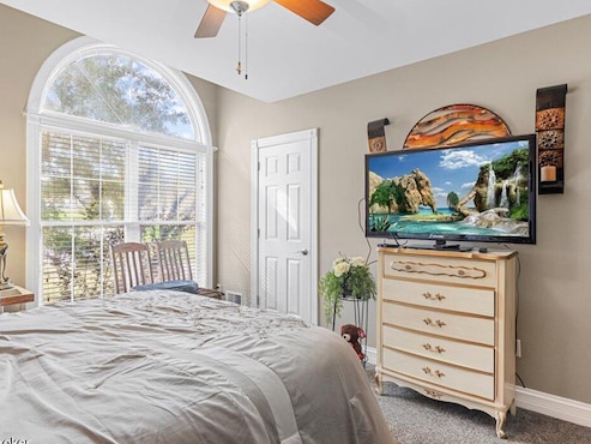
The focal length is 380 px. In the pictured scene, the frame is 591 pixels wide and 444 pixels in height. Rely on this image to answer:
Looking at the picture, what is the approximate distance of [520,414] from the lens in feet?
8.68

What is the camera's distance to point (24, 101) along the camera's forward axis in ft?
10.5

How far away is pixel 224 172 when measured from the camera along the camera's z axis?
482 cm

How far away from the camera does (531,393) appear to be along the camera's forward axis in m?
2.71

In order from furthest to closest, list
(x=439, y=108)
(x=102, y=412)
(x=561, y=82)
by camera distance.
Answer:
(x=439, y=108) > (x=561, y=82) > (x=102, y=412)

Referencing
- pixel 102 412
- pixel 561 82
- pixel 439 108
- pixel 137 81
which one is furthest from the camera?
pixel 137 81

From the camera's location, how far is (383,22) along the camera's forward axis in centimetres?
255

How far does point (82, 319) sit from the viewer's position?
1.68 metres

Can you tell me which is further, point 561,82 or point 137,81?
point 137,81

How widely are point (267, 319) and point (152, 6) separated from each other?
6.83 ft

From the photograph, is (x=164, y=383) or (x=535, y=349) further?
(x=535, y=349)

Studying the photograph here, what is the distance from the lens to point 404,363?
274 centimetres

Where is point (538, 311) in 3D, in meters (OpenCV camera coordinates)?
(1.68, 0.61, 2.69)

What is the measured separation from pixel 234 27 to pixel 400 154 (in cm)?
157

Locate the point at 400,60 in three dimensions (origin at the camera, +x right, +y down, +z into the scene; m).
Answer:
(0.88, -1.36, 3.15)

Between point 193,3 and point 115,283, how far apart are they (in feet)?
8.78

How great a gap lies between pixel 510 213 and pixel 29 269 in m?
3.91

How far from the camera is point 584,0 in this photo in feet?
7.59

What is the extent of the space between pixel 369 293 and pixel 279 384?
2.14 meters

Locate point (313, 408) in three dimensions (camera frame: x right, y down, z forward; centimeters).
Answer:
(6, 60, 123)

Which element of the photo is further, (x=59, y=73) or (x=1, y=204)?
(x=59, y=73)

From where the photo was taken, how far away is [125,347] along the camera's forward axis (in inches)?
52.0

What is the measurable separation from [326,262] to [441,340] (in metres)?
1.48
